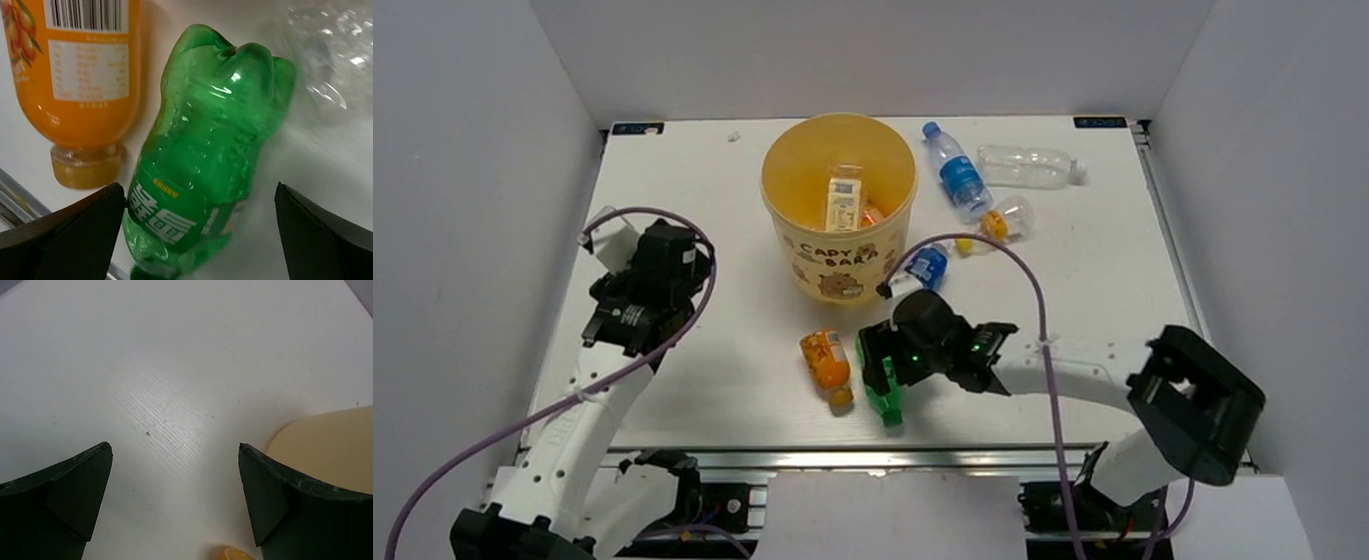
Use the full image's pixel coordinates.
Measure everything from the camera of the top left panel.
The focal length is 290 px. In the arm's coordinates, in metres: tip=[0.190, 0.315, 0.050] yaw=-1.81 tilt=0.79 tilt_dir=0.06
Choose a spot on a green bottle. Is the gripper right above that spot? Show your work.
Green bottle: at (204, 154)
Going straight down, the gripper lands at: (200, 191)
Offset right in the image ≈ 0.007 m
Offset up in the image ≈ 0.021 m
Image right, in the arm's axes = (cos(yaw), sin(yaw)) = (cos(-1.81), sin(-1.81)) = (-0.237, -0.972)
Image up, in the arm's axes = (-sin(yaw), cos(yaw)) = (0.972, -0.237)
Move = offset right * image right + offset up * image up = 0.007 * (-0.237, -0.972) + 0.021 * (0.972, -0.237) = (0.019, -0.012) m
New position = tip + move = (0.190, 0.315) + (0.019, -0.012) = (0.209, 0.303) m
Distance to move = sqrt(0.019^2 + (-0.012)^2) = 0.022 m
Lined up (within 0.02 m)? 0.022 >= 0.02, so no
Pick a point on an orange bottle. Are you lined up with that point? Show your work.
Orange bottle: at (75, 73)
Going straight down, the gripper lands at: (200, 191)
Offset right in the image ≈ -0.050 m
Offset up in the image ≈ 0.057 m
Image right, in the arm's axes = (cos(yaw), sin(yaw)) = (cos(-1.81), sin(-1.81)) = (-0.237, -0.972)
Image up, in the arm's axes = (-sin(yaw), cos(yaw)) = (0.972, -0.237)
Move = offset right * image right + offset up * image up = -0.050 * (-0.237, -0.972) + 0.057 * (0.972, -0.237) = (0.067, 0.035) m
New position = tip + move = (0.190, 0.315) + (0.067, 0.035) = (0.257, 0.350) m
Distance to move = sqrt(0.067^2 + 0.035^2) = 0.076 m
Lined up (within 0.02 m)? 0.076 >= 0.02, so no
